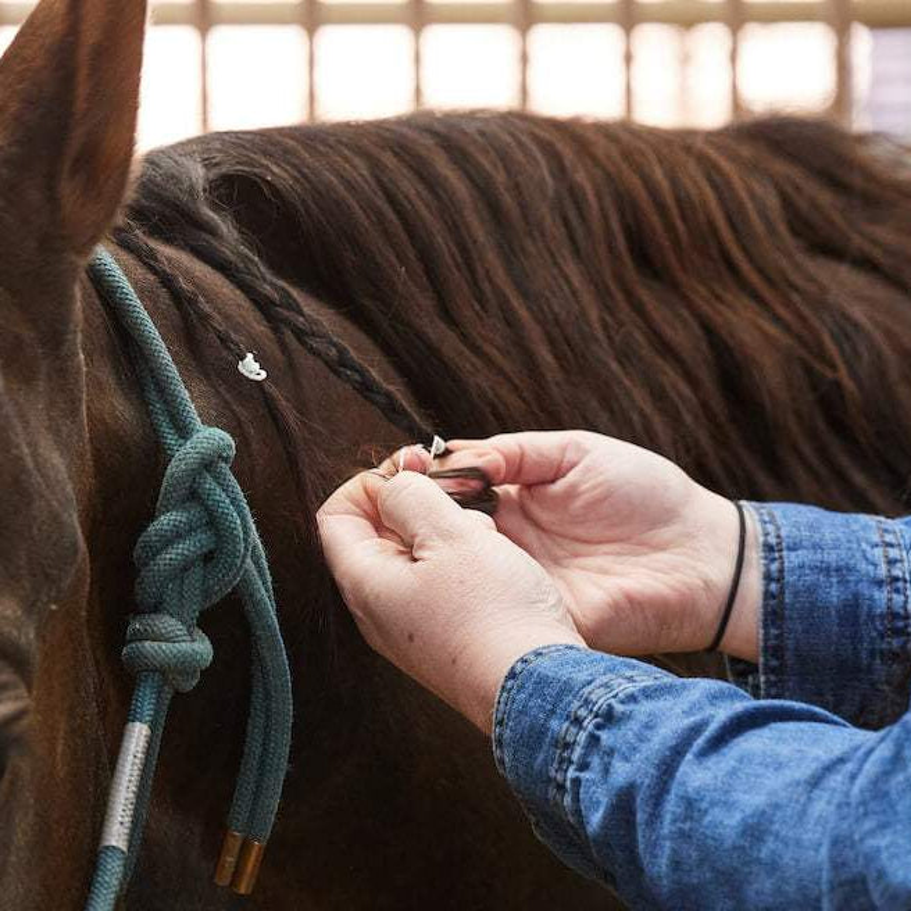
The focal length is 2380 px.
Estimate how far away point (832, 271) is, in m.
1.667
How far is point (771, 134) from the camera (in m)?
1.770
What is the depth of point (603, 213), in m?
1.547
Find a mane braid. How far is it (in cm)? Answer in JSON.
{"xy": [250, 279], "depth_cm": 133.7}
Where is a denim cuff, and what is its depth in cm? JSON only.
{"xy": [554, 735], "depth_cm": 110.2}
